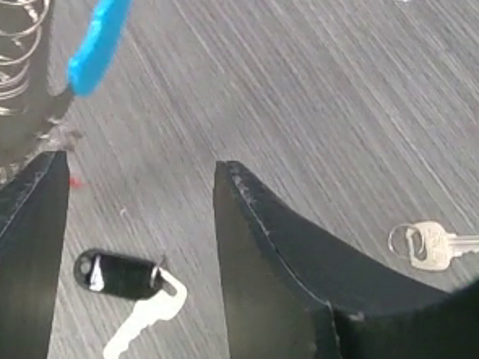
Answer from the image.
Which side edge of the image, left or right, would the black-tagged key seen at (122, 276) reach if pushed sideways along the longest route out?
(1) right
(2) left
1

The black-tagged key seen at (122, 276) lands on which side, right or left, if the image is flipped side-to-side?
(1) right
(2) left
1

